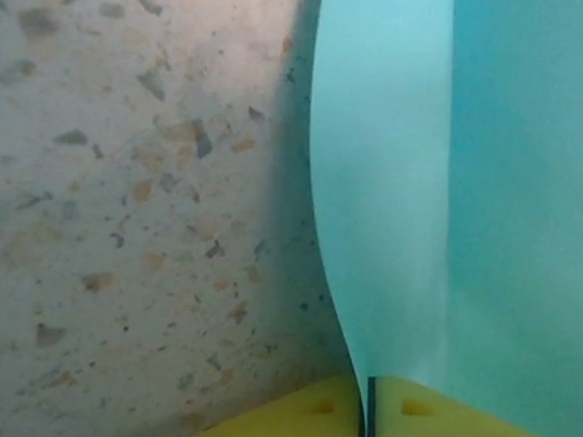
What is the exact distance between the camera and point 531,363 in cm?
10.0

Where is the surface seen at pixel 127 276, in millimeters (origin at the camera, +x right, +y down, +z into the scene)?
(-19, 7, 70)

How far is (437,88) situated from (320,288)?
0.124ft

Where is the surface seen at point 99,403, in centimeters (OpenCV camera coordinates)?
(-2.3, 2.2, 7.3)

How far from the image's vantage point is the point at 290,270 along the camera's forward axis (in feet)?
0.277

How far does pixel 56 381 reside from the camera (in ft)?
0.226

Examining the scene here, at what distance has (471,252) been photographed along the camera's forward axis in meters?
0.102

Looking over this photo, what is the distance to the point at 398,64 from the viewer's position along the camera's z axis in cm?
8.6

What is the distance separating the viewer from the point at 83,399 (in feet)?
0.234

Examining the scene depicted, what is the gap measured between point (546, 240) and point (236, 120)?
0.058 metres

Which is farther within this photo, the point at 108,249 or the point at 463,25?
the point at 463,25

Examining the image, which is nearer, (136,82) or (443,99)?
(136,82)

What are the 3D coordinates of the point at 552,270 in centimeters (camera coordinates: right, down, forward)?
(4.5, 0.9, 9.6)

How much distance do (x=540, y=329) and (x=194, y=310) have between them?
6.1 centimetres

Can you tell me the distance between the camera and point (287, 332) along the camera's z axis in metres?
0.087

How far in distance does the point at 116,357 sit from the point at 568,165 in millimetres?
74

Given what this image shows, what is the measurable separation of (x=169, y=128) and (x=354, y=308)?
0.136 feet

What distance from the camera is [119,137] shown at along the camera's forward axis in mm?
66

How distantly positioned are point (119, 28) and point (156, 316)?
0.112 feet

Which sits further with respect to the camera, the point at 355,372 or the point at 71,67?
the point at 355,372

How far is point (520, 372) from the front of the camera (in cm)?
10.1
